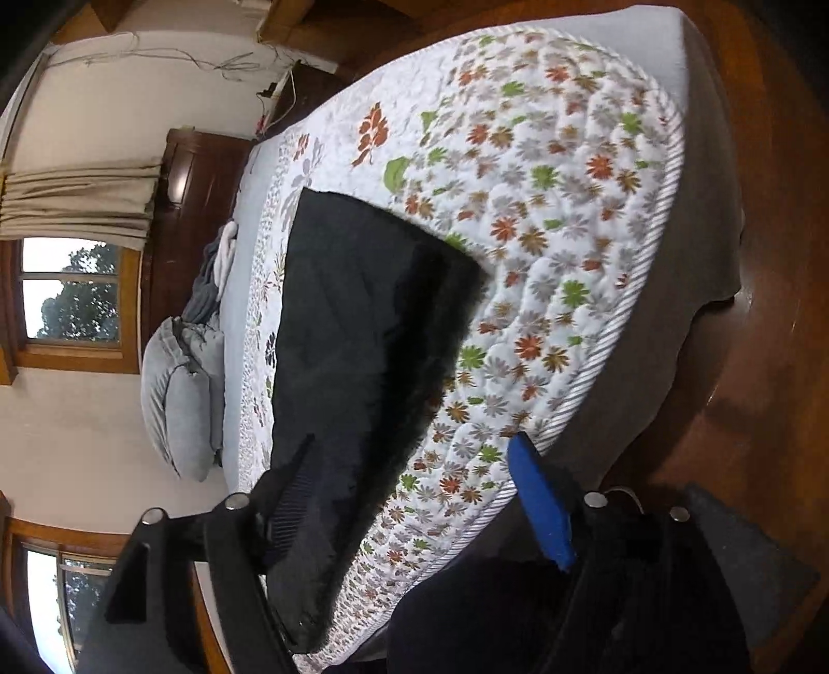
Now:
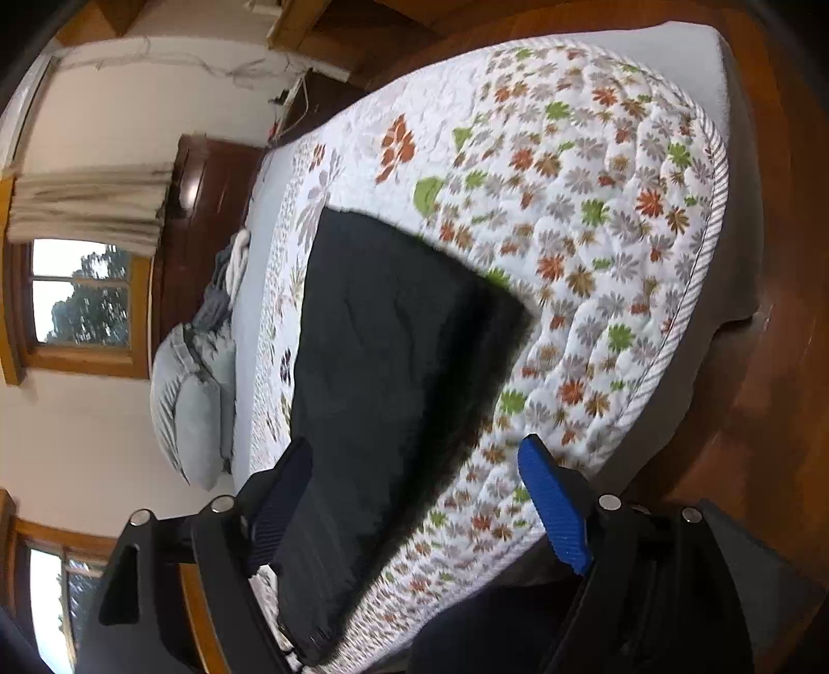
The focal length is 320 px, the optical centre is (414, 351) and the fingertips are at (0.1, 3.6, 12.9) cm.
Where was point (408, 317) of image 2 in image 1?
[373, 282]
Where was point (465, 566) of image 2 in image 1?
[439, 532]
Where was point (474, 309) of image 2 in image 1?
[431, 269]
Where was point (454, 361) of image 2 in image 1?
[414, 320]
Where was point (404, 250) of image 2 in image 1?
[371, 221]
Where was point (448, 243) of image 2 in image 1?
[413, 214]
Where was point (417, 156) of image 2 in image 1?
[389, 139]
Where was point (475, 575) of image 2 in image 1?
[449, 542]
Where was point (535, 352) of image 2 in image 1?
[491, 309]
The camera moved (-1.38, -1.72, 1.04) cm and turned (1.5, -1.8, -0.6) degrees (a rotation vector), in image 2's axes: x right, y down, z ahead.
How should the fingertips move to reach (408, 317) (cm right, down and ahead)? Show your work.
Same point in image 1: (373, 282)
Lens distortion: too large to triangulate
Estimated depth ≈ 18.5 cm
Right of the camera = (x - centre x) * depth / focal length = (408 - 414) * 18.5 / 320 = -0.3 cm
Down from the camera = (y - centre y) * depth / focal length = (317 - 351) * 18.5 / 320 = -2.0 cm
From the fingertips = (right, down, depth) - fingertips = (-0.3, -2.0, 18.5) - (0.1, 3.6, 12.9) = (-0.4, -5.6, 5.6) cm
Between the fingers? no
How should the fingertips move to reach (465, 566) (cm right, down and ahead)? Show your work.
Same point in image 1: (439, 532)
Lens distortion: too large to triangulate
Estimated depth ≈ 18.4 cm
Right of the camera ≈ 3.5 cm
Down from the camera ≈ 15.0 cm
From the fingertips = (right, down, depth) - fingertips = (3.5, 15.0, 18.4) - (0.1, 3.6, 12.9) = (3.4, 11.4, 5.5) cm
Between the fingers? no
